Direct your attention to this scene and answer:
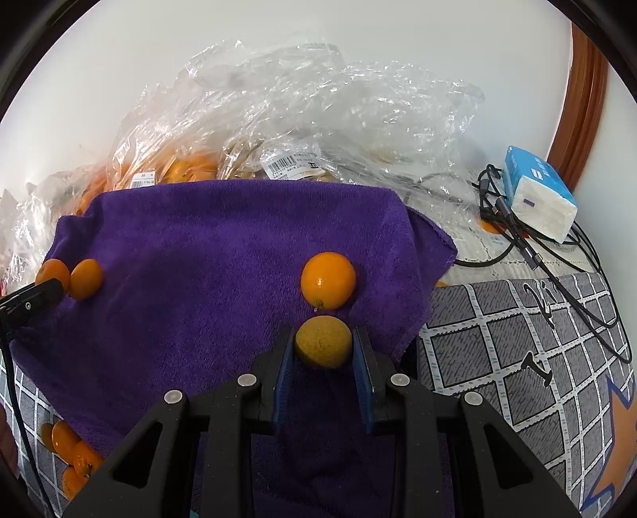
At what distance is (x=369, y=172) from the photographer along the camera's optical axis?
0.21 m

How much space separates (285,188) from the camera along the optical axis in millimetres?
178

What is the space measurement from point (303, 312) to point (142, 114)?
11.91 inches

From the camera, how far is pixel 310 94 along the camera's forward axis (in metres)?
0.20

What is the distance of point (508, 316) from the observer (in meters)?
0.14

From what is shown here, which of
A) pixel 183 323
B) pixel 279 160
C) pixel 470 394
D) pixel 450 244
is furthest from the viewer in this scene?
pixel 279 160

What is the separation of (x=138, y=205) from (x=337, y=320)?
229 millimetres

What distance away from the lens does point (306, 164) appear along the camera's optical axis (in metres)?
0.20

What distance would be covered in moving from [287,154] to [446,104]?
0.17 metres

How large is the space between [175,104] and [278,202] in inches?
7.97

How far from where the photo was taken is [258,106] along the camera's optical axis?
0.22 metres

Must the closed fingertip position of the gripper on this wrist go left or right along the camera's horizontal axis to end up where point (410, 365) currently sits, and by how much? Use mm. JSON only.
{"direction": "right", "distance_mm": 49}

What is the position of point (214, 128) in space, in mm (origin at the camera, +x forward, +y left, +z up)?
(229, 125, 165)

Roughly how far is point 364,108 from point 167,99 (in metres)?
0.23

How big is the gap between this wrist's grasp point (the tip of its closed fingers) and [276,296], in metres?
0.04

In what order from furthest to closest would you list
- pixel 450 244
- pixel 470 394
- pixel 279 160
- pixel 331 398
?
1. pixel 279 160
2. pixel 450 244
3. pixel 331 398
4. pixel 470 394

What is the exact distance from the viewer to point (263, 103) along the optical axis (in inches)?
8.61

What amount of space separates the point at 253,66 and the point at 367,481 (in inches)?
14.61

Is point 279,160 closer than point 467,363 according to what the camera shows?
No

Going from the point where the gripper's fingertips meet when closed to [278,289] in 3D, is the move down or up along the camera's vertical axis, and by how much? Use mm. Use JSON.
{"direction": "up", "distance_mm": 25}

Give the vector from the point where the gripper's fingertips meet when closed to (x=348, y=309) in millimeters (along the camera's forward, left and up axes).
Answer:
(11, -14, 14)

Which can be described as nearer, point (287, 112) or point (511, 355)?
point (511, 355)

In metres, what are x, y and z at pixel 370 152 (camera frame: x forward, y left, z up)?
(0.227, -0.048, 0.121)

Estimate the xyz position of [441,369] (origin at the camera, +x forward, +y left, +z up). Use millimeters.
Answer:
(124, -69, -57)

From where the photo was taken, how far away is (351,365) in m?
0.12

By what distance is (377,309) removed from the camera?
0.13 m

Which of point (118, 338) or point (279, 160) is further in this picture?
point (279, 160)
